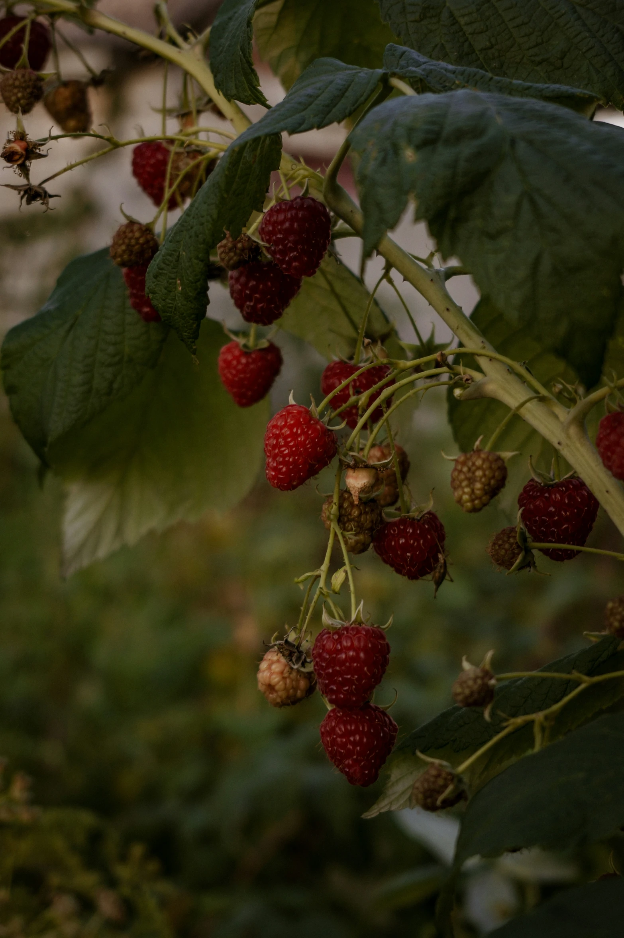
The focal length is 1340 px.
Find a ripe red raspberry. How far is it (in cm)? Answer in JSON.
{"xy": [296, 448], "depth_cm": 31.6}
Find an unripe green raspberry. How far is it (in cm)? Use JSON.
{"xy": [477, 478], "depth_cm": 30.0}
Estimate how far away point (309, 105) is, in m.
0.283
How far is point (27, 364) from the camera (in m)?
0.389
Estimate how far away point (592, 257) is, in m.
0.250
